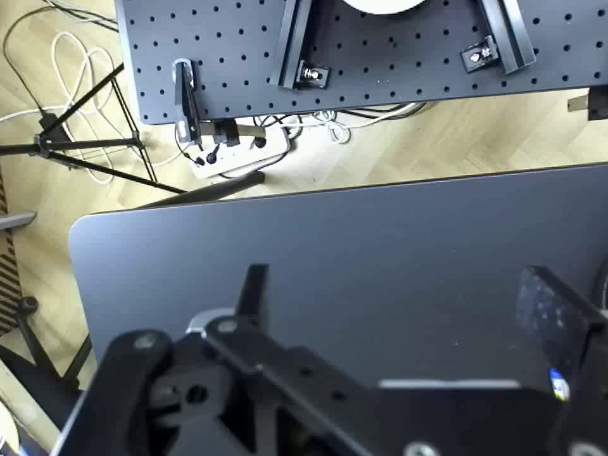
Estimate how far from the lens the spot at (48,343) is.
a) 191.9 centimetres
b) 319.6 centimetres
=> a) 191.9 centimetres
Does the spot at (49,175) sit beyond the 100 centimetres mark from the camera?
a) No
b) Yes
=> b) Yes
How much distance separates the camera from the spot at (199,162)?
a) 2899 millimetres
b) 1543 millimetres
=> b) 1543 millimetres
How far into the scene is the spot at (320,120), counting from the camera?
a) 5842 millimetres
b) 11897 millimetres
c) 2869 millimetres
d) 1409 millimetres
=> d) 1409 millimetres
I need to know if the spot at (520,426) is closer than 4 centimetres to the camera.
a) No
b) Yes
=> a) No
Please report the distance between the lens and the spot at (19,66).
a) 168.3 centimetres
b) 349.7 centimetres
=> a) 168.3 centimetres
